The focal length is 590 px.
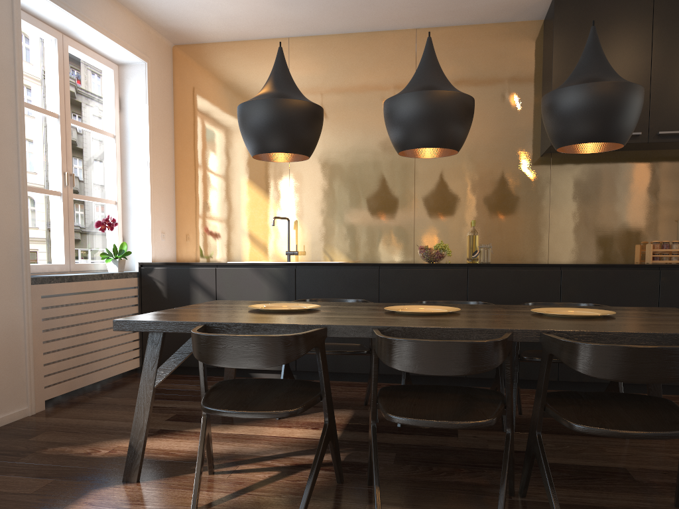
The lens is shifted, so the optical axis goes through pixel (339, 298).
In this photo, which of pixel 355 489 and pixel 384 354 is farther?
pixel 355 489

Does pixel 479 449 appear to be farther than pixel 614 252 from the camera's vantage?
No

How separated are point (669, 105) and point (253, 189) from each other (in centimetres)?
323

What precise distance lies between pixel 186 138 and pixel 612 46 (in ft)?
11.3

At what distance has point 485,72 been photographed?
4.70 m

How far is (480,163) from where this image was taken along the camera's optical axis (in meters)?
4.76

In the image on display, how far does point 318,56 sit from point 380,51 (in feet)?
1.73

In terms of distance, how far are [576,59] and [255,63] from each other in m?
2.58

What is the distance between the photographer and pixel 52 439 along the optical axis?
9.89 feet

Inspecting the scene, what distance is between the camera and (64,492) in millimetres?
2331

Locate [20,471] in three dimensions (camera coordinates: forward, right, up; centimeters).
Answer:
(256, -139, -76)

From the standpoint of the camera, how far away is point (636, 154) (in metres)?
4.54

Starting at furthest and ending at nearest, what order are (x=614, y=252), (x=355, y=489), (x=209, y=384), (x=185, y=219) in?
1. (x=185, y=219)
2. (x=614, y=252)
3. (x=209, y=384)
4. (x=355, y=489)

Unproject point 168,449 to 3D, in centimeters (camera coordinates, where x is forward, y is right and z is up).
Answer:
(286, -84, -73)

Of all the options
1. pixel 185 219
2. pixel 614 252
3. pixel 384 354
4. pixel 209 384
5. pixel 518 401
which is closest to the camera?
pixel 384 354

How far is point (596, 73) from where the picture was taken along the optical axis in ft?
7.96

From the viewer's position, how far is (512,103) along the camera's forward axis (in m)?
4.68

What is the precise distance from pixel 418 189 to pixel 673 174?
195 cm

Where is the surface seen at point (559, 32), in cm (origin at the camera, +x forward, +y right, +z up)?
(414, 155, 188)

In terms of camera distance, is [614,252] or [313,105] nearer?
[313,105]

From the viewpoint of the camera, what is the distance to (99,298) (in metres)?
4.13

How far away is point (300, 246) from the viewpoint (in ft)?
16.7

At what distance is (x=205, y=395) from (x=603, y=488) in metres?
1.64
